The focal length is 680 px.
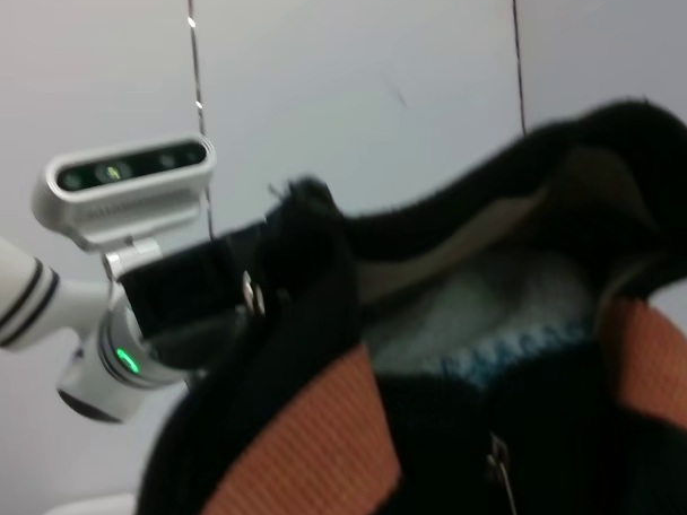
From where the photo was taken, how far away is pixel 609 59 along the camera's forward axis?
71.0 cm

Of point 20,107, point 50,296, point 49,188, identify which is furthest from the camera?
point 20,107

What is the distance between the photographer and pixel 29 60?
716 mm

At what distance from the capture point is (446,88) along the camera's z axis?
826mm

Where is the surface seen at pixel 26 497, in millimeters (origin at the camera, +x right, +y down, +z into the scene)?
(-330, 251, 725)

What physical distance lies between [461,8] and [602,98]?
21.5 cm

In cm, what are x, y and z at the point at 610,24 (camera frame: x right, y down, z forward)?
(27.4, -24.0, 70.6)

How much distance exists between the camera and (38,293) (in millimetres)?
412

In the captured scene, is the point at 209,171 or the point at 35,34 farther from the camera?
the point at 35,34

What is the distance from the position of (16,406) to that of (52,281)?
36.6cm

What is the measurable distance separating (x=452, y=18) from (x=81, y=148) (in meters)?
0.452

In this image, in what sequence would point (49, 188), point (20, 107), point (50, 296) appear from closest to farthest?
point (49, 188)
point (50, 296)
point (20, 107)

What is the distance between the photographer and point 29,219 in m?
0.717

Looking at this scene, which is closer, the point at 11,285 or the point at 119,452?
the point at 11,285

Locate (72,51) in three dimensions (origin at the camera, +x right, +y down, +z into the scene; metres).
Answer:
(-0.283, -0.216, 0.726)

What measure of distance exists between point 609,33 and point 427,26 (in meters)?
0.211

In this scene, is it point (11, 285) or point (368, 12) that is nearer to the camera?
point (11, 285)

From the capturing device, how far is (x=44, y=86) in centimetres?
72.0

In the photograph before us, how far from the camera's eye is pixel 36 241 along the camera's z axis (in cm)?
71.9

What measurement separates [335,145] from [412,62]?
0.139 metres

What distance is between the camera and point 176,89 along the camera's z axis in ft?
2.462

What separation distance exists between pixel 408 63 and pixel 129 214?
512 millimetres

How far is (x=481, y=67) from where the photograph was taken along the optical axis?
836 millimetres
